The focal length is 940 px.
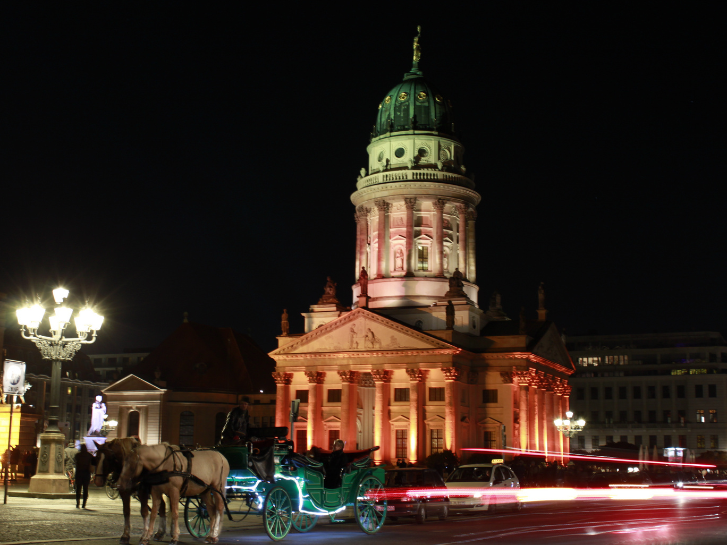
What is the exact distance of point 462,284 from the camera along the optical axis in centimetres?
7204

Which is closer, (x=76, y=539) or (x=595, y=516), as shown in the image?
(x=76, y=539)

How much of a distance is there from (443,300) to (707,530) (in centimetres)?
4902

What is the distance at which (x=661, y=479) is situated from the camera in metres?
60.2

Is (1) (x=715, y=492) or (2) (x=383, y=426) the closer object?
(1) (x=715, y=492)

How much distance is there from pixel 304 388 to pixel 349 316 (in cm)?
748

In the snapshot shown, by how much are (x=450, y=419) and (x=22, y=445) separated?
30260 mm

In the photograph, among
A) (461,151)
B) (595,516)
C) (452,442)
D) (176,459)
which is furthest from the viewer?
(461,151)

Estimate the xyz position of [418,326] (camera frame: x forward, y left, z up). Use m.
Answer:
(70.98, -4.17, -4.13)

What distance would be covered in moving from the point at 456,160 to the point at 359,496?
59.8 m

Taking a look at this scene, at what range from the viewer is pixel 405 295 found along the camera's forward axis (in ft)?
244

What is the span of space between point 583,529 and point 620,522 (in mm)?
2856

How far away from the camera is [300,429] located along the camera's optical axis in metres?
72.2

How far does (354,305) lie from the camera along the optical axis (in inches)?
2950

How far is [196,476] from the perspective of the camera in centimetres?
1792

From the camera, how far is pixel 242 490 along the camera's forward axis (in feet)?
63.9

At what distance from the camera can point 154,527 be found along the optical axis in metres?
18.1

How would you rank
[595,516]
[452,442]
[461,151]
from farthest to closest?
[461,151]
[452,442]
[595,516]

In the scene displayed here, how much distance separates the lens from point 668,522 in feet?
84.4

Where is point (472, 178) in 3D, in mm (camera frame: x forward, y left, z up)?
(78872, -9194, 7894)

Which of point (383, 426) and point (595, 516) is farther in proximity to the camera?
point (383, 426)

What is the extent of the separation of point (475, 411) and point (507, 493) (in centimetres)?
3748

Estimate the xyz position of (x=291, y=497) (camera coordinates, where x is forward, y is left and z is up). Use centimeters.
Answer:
(1952, 150, -470)
